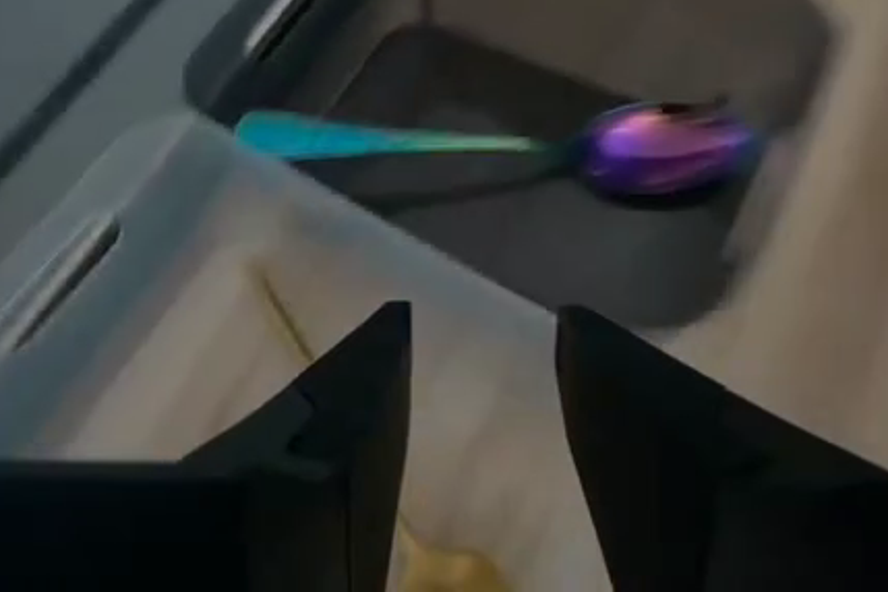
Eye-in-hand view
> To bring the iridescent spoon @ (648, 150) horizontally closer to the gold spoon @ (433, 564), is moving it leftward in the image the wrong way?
no
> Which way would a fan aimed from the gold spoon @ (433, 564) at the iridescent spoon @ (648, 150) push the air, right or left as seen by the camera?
right
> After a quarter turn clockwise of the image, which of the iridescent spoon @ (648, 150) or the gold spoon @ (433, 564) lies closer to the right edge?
the iridescent spoon
